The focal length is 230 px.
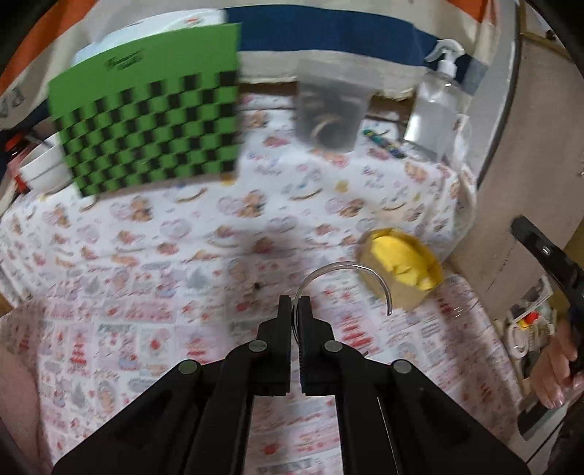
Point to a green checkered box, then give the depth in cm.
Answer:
(150, 124), 13.2 cm

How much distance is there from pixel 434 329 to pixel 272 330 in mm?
266

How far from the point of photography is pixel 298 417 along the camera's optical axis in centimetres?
16.6

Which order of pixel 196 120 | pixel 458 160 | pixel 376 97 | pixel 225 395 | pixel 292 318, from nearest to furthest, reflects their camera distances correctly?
pixel 225 395
pixel 292 318
pixel 196 120
pixel 458 160
pixel 376 97

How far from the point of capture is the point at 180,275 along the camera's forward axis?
0.266 metres

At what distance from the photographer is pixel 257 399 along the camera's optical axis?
6.97 inches

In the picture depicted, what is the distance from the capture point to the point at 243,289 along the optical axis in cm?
26.6

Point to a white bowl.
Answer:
(40, 166)

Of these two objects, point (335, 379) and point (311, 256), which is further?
point (311, 256)

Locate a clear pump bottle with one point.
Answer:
[434,106]

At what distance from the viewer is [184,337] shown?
0.691 feet

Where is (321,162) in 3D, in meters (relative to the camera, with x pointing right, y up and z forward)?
(0.033, 0.087, 0.227)

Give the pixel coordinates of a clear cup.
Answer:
(329, 110)

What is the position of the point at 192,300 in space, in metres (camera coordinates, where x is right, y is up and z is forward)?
(-0.117, -0.068, 0.246)

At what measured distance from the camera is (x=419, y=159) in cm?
26.9

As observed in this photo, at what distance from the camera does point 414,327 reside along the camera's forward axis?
0.789 ft

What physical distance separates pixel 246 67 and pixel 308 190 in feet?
0.584

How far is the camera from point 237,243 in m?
0.286

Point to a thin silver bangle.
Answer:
(350,270)

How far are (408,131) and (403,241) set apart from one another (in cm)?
17.5

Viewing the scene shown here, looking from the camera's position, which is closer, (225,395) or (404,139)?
(225,395)
